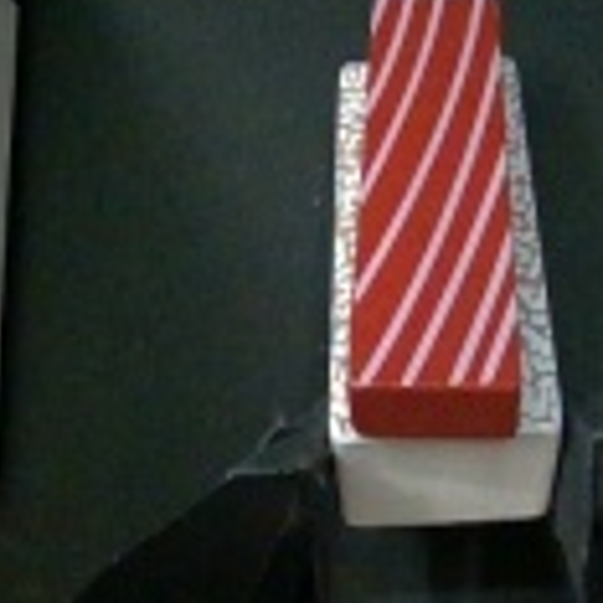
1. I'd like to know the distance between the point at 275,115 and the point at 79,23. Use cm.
around 5.3 cm
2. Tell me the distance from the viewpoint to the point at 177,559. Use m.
around 0.093 m
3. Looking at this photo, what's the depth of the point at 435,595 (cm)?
around 15.5 cm
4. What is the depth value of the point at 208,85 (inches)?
around 7.4 in
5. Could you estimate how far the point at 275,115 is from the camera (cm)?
around 18.3 cm
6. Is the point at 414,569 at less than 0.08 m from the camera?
no
